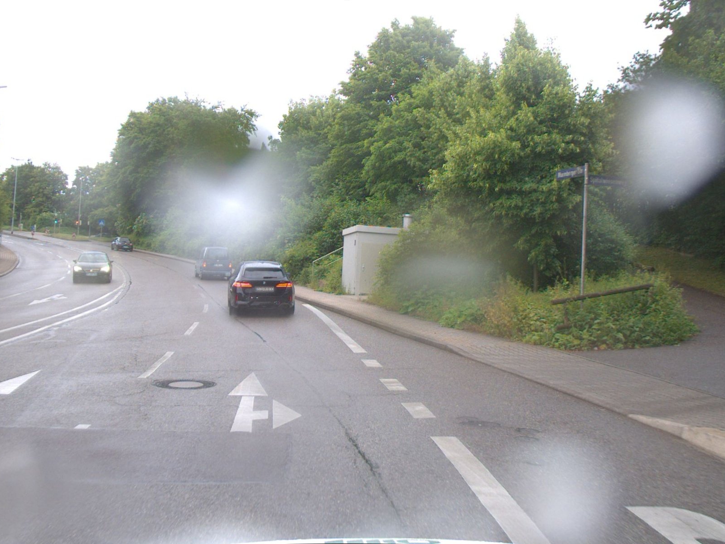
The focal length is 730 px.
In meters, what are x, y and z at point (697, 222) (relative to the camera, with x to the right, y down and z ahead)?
(11.91, -1.67, 26.32)

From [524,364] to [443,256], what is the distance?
1393 centimetres

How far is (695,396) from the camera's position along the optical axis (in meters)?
9.45

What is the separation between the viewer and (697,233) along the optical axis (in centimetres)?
2643

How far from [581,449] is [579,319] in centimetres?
857

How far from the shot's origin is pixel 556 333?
1461cm

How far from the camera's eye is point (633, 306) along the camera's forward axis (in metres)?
15.4

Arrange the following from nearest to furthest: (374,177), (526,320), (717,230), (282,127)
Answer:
(526,320) < (717,230) < (374,177) < (282,127)

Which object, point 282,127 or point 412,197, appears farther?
point 282,127

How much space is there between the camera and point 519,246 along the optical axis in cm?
1933

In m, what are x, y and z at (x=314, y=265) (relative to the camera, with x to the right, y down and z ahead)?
(-2.27, -0.28, 34.65)

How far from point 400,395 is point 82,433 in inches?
154

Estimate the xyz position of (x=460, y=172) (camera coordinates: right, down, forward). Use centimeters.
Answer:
(256, -247, 1921)

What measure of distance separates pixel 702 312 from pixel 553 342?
19.7ft

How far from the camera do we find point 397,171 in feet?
130

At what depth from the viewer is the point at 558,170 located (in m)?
17.7

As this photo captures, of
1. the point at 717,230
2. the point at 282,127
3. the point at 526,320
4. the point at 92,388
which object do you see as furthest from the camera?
the point at 282,127

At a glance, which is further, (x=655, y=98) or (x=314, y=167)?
(x=314, y=167)

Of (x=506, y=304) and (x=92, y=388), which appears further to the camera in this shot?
(x=506, y=304)

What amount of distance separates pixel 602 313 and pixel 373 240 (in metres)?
16.3

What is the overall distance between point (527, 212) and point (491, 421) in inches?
439

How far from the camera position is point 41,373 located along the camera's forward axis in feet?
33.0

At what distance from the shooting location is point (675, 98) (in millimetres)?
23269
